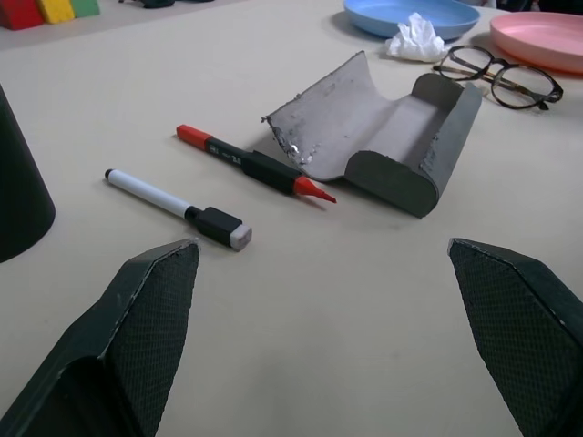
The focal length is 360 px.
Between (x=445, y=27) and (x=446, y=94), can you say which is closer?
(x=446, y=94)

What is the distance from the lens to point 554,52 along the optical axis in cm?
39.7

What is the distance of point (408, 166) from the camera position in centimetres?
19.9

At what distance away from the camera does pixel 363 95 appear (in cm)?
32.1

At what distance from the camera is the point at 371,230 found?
0.202m

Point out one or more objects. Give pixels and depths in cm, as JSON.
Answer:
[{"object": "case", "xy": [383, 137], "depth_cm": 26.4}]

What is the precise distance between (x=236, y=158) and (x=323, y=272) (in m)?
0.104

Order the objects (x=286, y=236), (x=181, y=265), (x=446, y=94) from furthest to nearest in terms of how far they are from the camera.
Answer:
(x=446, y=94) > (x=286, y=236) > (x=181, y=265)

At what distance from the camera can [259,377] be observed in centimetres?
13.7

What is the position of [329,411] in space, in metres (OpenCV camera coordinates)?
(0.014, 0.069, 0.129)

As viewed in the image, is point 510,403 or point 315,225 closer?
point 510,403

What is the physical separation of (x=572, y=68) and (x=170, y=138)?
0.435 m

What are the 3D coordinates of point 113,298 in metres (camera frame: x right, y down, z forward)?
(-0.032, 0.014, 0.066)

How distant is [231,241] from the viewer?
0.186 meters

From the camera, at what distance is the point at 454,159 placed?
22.9 centimetres

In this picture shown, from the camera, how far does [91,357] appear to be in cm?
5.5

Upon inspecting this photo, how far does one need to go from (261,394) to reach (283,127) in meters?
0.164

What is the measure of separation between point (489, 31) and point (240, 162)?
0.487 m
